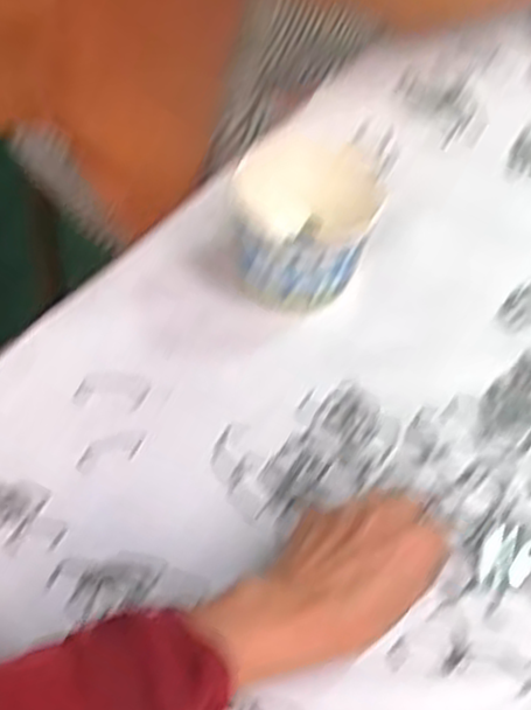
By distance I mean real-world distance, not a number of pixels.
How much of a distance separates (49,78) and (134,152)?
8.7 centimetres

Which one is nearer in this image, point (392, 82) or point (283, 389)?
point (283, 389)

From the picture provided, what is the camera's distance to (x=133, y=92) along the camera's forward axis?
0.754m

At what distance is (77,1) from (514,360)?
418mm

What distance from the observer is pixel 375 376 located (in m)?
0.588

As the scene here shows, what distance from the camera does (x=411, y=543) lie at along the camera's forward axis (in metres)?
0.431

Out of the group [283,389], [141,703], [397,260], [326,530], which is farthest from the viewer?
[397,260]

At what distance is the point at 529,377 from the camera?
0.604 m

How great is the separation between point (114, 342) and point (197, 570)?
172 mm

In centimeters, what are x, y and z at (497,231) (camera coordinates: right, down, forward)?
(17.1, -8.8, 69.2)

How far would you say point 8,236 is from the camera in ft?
5.988

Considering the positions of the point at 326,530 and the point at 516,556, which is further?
the point at 516,556

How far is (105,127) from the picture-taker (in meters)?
0.774

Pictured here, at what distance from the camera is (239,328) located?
1.983 ft

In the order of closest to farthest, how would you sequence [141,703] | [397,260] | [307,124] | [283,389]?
[141,703] < [283,389] < [397,260] < [307,124]

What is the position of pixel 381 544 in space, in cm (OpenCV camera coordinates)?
(5.6, 9.2, 42.9)

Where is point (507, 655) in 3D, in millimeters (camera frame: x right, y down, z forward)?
(135, 167, 484)

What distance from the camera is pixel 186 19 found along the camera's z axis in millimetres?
720

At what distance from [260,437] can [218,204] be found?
17.6cm

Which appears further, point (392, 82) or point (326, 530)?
point (392, 82)

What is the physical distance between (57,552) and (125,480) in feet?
0.200

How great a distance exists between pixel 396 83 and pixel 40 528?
475mm

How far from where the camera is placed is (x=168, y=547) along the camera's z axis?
50.2 centimetres
